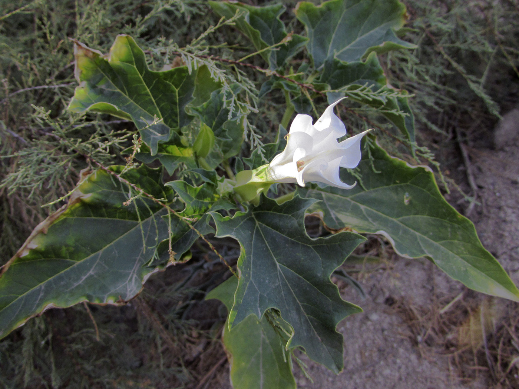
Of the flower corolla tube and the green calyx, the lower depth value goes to the flower corolla tube.
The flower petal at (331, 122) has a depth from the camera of 7.7 inches.
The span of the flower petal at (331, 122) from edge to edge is 0.6 inches.
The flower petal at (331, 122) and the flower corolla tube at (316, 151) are 0.6 inches apart.
